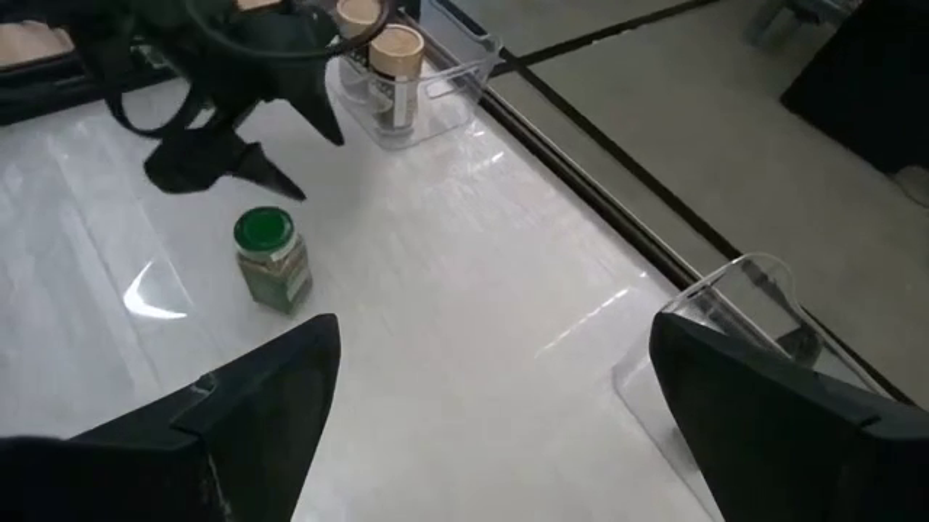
<question>If the gripper were to line up with the jar at column 272, row 260, would it shift left or right?</question>
<answer>That's left.</answer>
<question>Estimate the camera's range to the jar at column 272, row 260.</question>
<answer>It's 375 mm away.</answer>
